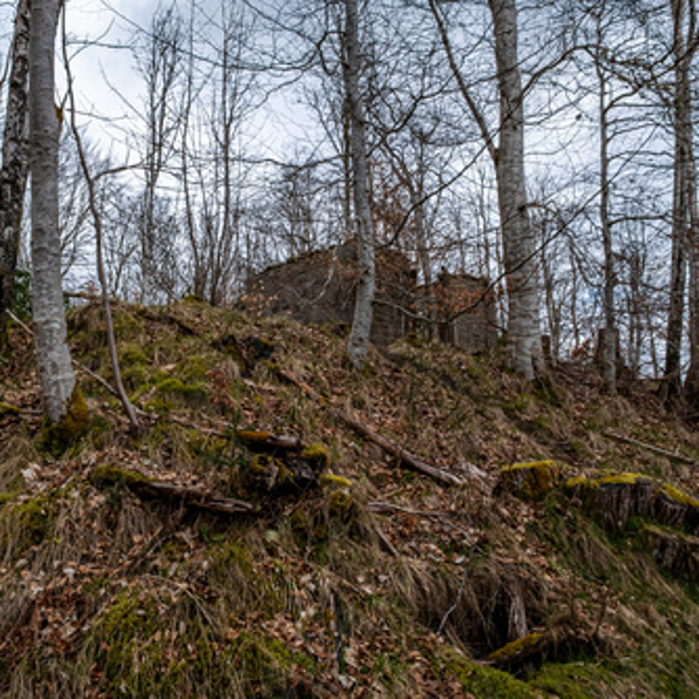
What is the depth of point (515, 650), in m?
2.693
